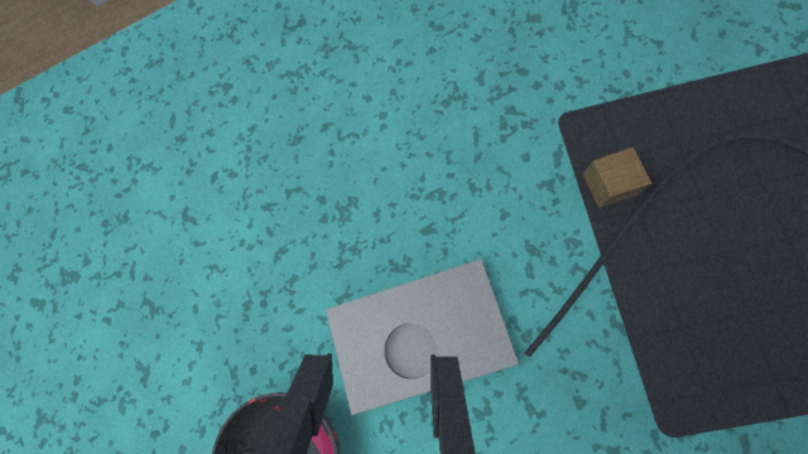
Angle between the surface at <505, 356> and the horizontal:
0 degrees
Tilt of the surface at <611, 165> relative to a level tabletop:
0 degrees
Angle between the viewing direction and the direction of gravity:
16 degrees
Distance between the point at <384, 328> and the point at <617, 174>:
22.6 centimeters
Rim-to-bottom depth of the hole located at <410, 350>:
1.1 centimeters
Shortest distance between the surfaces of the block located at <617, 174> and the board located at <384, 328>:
11.1 centimeters
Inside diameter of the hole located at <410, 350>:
4.4 centimeters
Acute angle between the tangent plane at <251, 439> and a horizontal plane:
47 degrees
